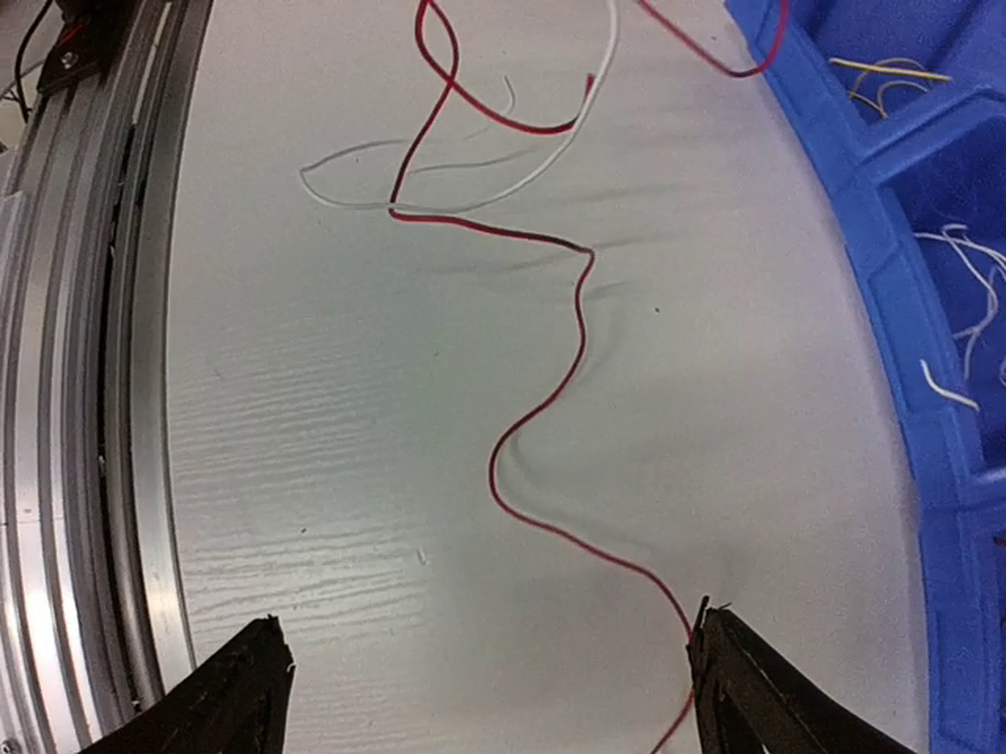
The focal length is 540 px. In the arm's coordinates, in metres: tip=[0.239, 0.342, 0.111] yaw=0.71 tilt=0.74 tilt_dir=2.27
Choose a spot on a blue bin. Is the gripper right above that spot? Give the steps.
Blue bin: at (903, 173)
Going straight down, the gripper lands at: (485, 591)
Offset right in the image ≈ 0.181 m
Offset up in the image ≈ 0.156 m
Image right, in the arm's axes = (cos(yaw), sin(yaw)) = (cos(0.71), sin(0.71)) = (0.758, 0.652)
Image up, in the arm's axes = (-sin(yaw), cos(yaw)) = (-0.652, 0.758)
Move = offset right × image right + offset up × image up = 0.181 × (0.758, 0.652) + 0.156 × (-0.652, 0.758) = (0.035, 0.236) m
New position = tip + move = (0.239, 0.342) + (0.035, 0.236) = (0.274, 0.578) m
Distance to move = √(0.035² + 0.236²) = 0.239 m
Lined up (within 0.02 m)? 0.239 ≥ 0.02, so no
